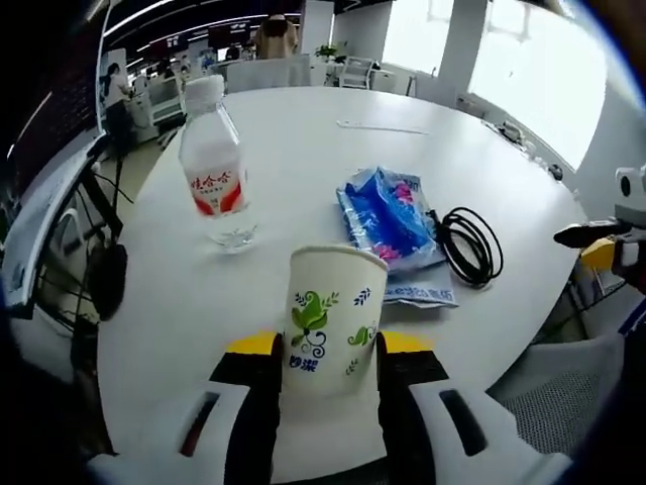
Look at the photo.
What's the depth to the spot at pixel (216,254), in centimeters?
21.7
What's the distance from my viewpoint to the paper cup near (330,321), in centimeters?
9.6
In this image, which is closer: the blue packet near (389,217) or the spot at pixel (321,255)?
spot at pixel (321,255)
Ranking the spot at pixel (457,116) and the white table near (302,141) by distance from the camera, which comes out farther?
spot at pixel (457,116)
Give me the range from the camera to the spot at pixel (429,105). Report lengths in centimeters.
93.3
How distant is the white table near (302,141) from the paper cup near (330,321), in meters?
0.394
